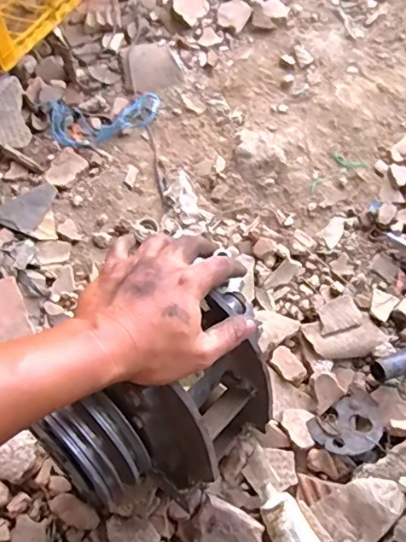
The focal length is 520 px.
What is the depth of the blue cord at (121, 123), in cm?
67.3
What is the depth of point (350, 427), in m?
0.534
